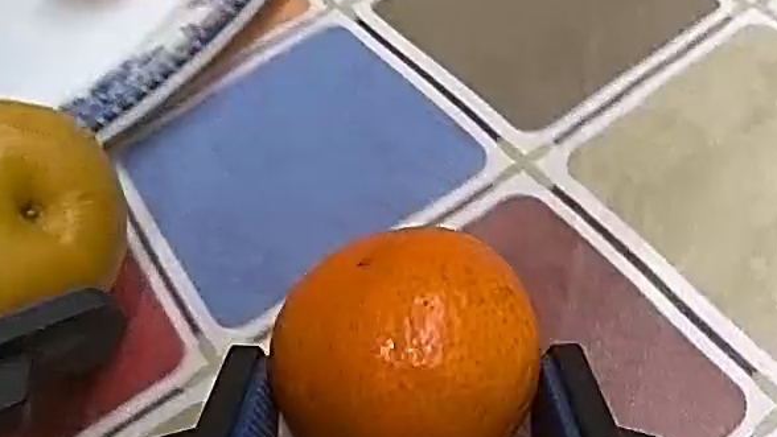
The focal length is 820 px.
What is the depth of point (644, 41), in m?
0.19
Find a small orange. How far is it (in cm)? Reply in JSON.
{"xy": [402, 357], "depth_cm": 10.6}
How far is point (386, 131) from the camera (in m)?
0.19
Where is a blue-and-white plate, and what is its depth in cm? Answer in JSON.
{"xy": [12, 23], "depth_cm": 24.6}
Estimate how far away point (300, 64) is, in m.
0.21
